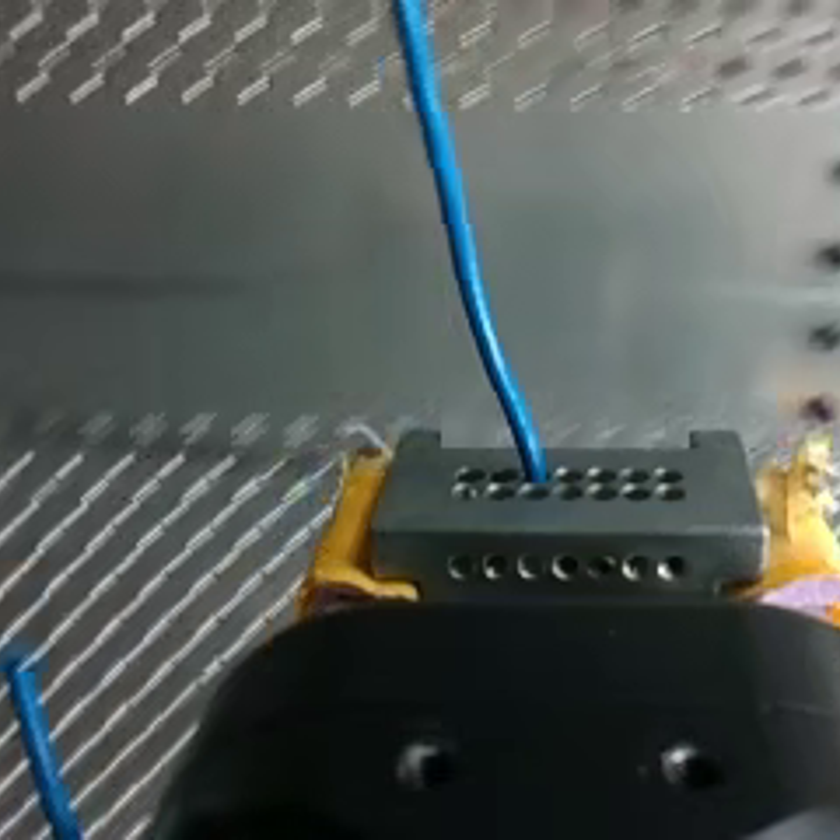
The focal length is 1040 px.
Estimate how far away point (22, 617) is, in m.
0.44
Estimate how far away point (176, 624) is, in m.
0.44
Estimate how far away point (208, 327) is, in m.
0.41
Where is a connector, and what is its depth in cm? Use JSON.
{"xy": [561, 544], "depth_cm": 11.4}
